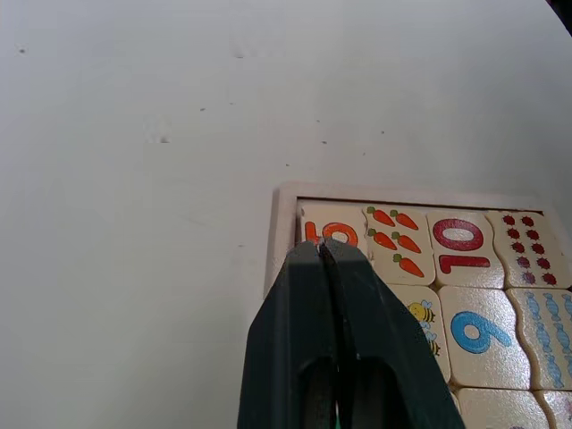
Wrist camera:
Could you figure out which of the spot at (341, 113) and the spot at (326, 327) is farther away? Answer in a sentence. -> Seen from the camera, of the spot at (341, 113) and the spot at (326, 327) the further one is the spot at (341, 113).
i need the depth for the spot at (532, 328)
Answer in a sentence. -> The distance between the camera and the spot at (532, 328) comes out to 0.129 m.
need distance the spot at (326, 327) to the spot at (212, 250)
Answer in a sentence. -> A straight line from the spot at (326, 327) to the spot at (212, 250) would be 0.093 m long.
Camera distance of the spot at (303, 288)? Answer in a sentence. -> In this image, the depth of the spot at (303, 288) is roughly 0.072 m.
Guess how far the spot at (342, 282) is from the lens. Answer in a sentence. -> The depth of the spot at (342, 282) is 0.073 m.
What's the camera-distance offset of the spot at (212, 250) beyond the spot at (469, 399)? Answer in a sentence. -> The extra depth of the spot at (212, 250) over the spot at (469, 399) is 0.032 m.
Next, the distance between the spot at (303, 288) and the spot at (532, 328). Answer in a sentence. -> The distance separating the spot at (303, 288) and the spot at (532, 328) is roughly 0.109 m.
